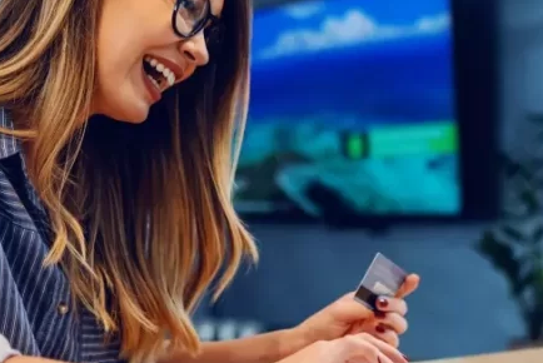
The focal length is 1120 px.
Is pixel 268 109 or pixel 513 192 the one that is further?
pixel 268 109

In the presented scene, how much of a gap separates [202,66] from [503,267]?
63.9 inches

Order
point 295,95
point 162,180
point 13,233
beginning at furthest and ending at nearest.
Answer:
point 295,95, point 162,180, point 13,233

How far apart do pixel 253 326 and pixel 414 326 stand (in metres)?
0.75

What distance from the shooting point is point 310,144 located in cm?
378

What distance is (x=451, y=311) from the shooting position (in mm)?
3409

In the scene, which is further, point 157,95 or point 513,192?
point 513,192

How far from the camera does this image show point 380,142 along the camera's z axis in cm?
349

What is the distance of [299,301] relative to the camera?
401cm

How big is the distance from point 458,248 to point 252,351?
2.06 meters

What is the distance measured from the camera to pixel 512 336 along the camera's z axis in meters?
3.24

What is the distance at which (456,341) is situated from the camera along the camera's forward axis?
339cm

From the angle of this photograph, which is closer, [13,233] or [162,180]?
[13,233]

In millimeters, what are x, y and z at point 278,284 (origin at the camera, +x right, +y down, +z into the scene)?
(25, 378, 4104)

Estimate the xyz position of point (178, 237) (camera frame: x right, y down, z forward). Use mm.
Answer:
(-124, 74, 1488)

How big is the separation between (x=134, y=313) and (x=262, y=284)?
113 inches

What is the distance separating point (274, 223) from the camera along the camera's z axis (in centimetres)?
408

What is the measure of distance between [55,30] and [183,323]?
1.33ft

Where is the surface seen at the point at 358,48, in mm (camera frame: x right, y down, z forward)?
(279, -427, 3565)

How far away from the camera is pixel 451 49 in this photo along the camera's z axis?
3.22 metres

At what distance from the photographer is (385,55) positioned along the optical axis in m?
3.45

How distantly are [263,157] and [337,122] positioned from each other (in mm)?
435

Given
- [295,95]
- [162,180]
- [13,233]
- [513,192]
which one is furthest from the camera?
[295,95]
